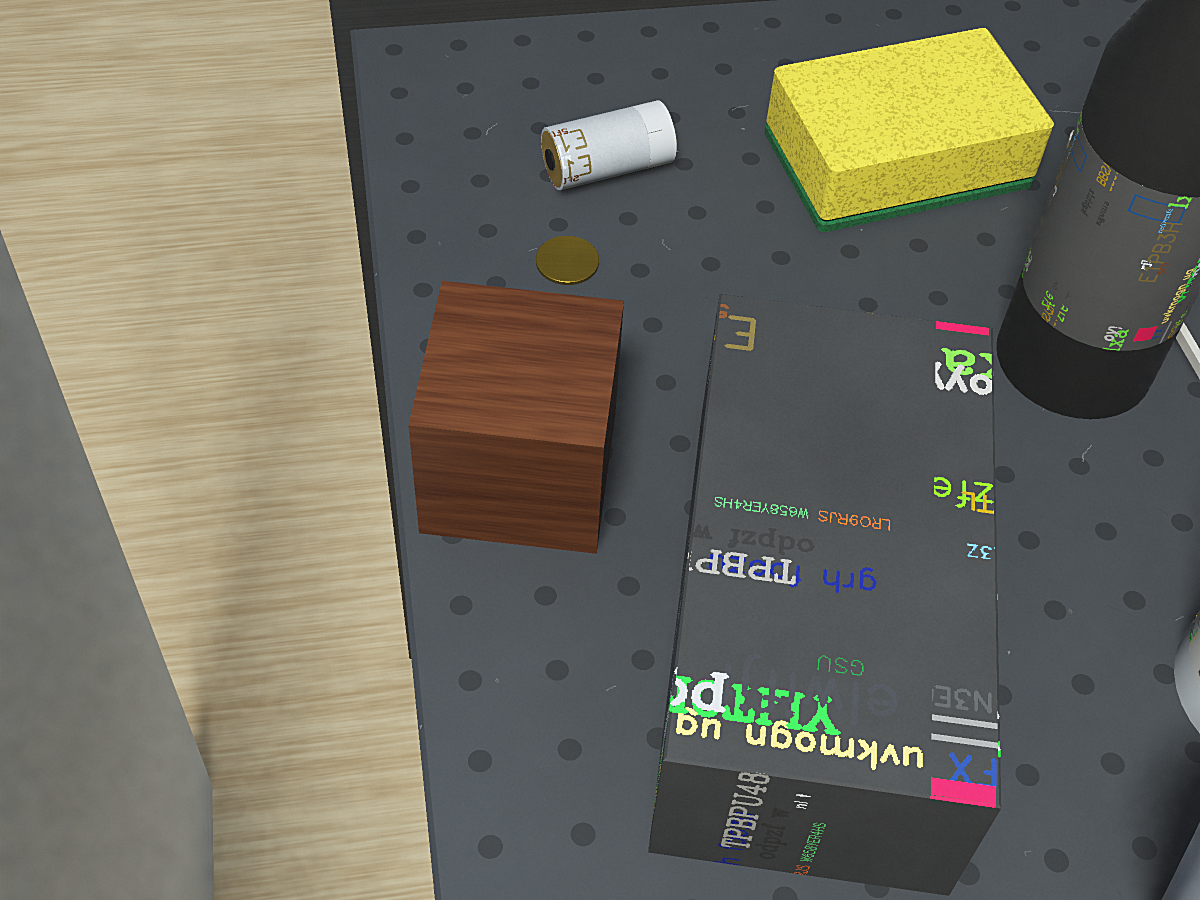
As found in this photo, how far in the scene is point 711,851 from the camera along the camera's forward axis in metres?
0.473

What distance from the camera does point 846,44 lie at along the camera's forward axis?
2.328 feet

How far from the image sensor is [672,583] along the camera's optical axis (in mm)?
538

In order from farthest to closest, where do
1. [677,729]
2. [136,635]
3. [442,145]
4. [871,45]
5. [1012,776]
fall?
[136,635]
[871,45]
[442,145]
[1012,776]
[677,729]

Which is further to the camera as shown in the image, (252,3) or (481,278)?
(252,3)

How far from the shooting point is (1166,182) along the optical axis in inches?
19.36

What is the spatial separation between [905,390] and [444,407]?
148 mm

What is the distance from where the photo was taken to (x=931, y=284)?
62.5cm

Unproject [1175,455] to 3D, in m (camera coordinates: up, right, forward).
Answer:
(-0.002, 0.212, 0.579)

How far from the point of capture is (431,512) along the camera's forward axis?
0.535 meters

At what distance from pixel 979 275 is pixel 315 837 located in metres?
0.856

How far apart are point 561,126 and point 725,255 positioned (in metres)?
0.084

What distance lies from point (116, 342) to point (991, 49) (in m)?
1.139

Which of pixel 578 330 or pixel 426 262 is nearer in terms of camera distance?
pixel 578 330

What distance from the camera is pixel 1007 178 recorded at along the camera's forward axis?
0.648 meters

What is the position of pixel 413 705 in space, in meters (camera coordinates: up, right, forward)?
(-0.221, -0.161, 1.362)

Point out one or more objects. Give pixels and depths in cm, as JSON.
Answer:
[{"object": "coin", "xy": [567, 260], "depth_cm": 62.2}, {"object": "sponge", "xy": [905, 128], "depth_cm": 62.4}]

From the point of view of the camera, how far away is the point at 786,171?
657 millimetres
